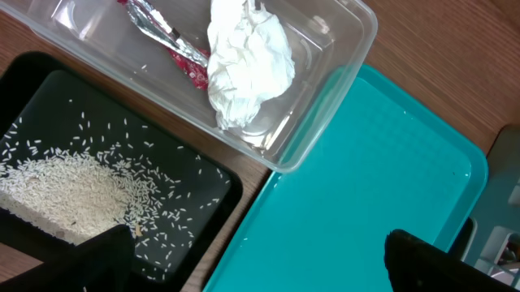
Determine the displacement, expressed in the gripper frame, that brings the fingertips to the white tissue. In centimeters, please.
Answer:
Left by 1.0 cm, then up by 2.6 cm, then forward by 23.3 cm
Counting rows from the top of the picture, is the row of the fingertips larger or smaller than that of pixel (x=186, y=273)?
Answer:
Smaller
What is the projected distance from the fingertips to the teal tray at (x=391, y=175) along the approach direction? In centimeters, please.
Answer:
26.2 cm
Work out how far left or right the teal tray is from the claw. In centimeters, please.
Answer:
Right by 19.3 cm
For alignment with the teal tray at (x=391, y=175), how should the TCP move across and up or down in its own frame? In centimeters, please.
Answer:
Right by 19.3 cm, then down by 13.8 cm
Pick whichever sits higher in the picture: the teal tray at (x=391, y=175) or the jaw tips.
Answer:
The teal tray at (x=391, y=175)
